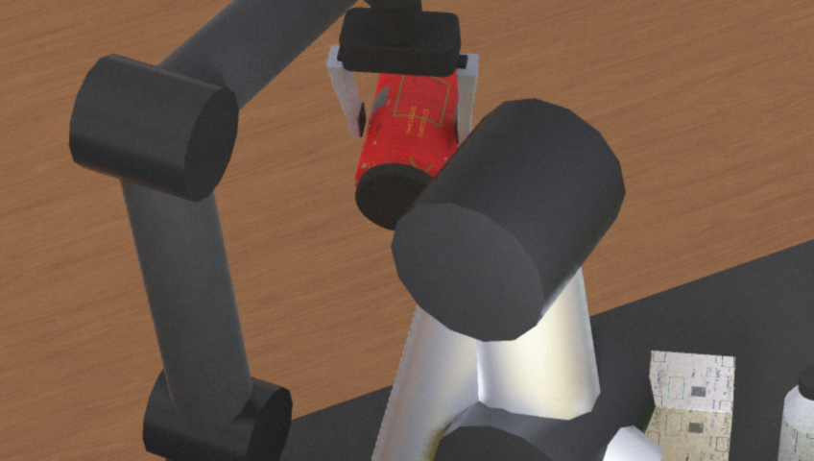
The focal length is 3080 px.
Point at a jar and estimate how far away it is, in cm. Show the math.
Position in the image: (405, 143)
Endpoints: (390, 230), (427, 77)
Size in pixels = √((427 - 390)² + (230 - 77)²) = 157 px
True size ≈ 14.4 cm
Depth = focal length · true size / size in pixels = 3080 · 14.4 / 157 = 282.5 cm
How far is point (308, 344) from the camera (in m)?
3.688
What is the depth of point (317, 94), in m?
4.051
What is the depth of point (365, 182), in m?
2.745
